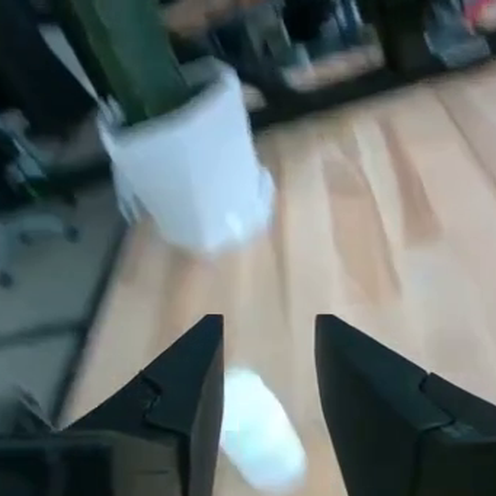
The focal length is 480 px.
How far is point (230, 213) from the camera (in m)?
0.446
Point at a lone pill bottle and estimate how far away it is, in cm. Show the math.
Location: (259, 426)
Edges: (225, 453), (286, 412)
Size in pixels = sqrt((286 - 225)^2 + (453 - 412)^2) = 73 px
Actual size: about 3.8 cm
Depth = focal length * actual size / size in pixels = 480 * 3.8 / 73 = 25.0 cm
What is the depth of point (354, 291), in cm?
37.0
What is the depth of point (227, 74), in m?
0.428
